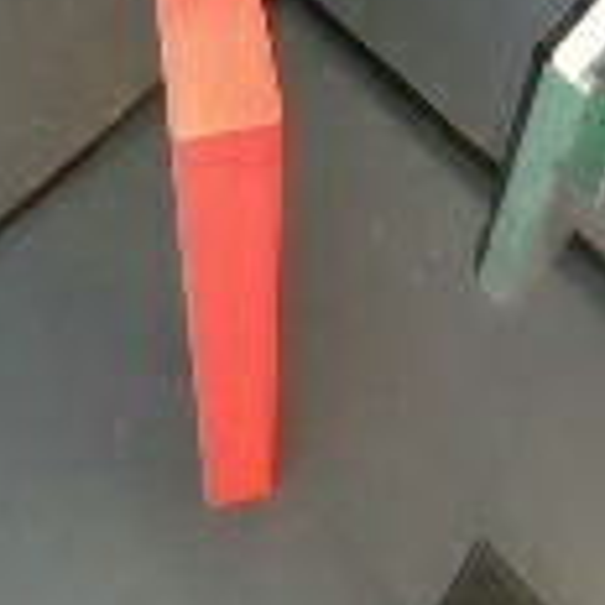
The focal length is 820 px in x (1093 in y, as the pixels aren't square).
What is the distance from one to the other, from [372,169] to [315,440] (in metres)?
0.102

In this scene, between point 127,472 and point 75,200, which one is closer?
point 127,472

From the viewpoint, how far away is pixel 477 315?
1.091ft

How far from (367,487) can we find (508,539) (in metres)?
0.051

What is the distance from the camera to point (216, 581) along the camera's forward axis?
0.285 m

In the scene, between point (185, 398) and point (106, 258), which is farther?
point (106, 258)

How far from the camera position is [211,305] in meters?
0.207

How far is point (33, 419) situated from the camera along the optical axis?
0.306 m

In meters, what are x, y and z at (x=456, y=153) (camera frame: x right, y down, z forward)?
(0.069, -0.050, 0.366)

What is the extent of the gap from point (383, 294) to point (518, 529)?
8.5 centimetres

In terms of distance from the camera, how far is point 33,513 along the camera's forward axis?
0.292m

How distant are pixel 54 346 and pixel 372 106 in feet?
0.535

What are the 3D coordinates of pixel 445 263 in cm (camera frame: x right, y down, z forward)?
(5.9, -1.3, 34.1)

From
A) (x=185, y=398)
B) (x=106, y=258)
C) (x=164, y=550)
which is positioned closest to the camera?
(x=164, y=550)

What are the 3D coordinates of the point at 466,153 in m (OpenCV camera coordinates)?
(0.073, -0.050, 0.366)

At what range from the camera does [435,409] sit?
1.033ft

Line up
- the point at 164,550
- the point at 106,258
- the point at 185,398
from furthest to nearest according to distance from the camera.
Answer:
the point at 106,258 > the point at 185,398 > the point at 164,550

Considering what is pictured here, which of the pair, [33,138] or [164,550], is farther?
[33,138]

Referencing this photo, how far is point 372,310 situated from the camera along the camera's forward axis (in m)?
0.331

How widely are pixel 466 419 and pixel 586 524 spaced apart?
4.9 centimetres

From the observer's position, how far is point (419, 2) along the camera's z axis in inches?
14.42

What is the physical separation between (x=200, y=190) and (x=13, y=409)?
0.167 metres

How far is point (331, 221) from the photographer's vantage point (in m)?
0.348
